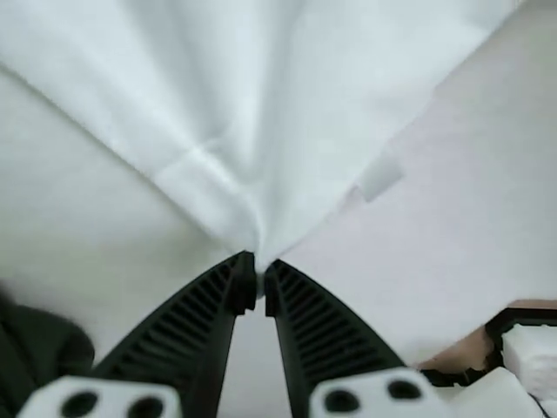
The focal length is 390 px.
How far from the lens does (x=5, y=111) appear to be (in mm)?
120

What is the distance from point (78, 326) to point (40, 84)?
9.8cm

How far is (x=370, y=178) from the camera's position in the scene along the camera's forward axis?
0.477ft

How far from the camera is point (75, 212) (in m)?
0.14

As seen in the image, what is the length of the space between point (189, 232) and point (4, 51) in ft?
0.26

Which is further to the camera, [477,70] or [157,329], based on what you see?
[477,70]

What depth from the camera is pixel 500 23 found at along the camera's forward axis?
0.12 meters

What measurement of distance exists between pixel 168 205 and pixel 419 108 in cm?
9.3

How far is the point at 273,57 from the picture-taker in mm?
119

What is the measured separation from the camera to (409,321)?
0.19m

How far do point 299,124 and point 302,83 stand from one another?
0.50 inches

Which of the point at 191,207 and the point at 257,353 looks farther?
the point at 257,353

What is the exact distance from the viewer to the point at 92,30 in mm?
110

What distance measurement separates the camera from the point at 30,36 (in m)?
0.11

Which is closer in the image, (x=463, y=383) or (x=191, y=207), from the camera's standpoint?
(x=191, y=207)

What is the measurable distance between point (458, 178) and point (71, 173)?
0.454 ft

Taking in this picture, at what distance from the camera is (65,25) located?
4.26 inches

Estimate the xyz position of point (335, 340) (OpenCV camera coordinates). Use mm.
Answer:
(13, 30, 91)

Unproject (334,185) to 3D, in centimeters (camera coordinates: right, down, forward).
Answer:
(2.0, -0.8, 14.0)

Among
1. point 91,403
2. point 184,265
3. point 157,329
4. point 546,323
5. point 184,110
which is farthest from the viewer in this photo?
point 546,323

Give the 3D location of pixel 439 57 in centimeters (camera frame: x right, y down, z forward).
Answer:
(5.1, -4.8, 12.4)

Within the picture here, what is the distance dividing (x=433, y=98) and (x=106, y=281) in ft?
0.45

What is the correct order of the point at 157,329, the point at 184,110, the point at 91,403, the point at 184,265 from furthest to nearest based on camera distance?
the point at 184,265
the point at 184,110
the point at 157,329
the point at 91,403
